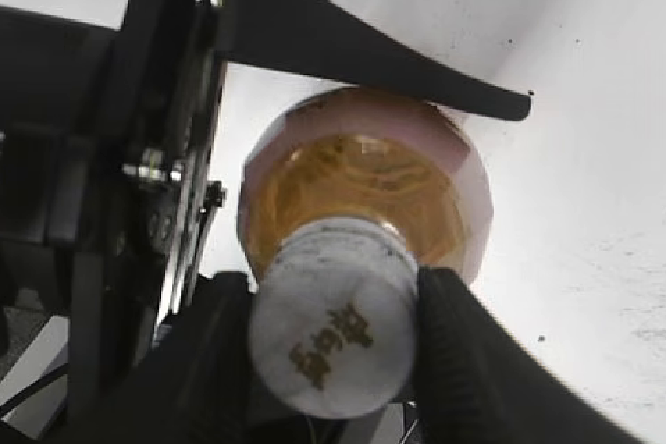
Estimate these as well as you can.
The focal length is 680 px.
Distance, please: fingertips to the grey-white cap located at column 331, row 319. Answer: 1.1 cm
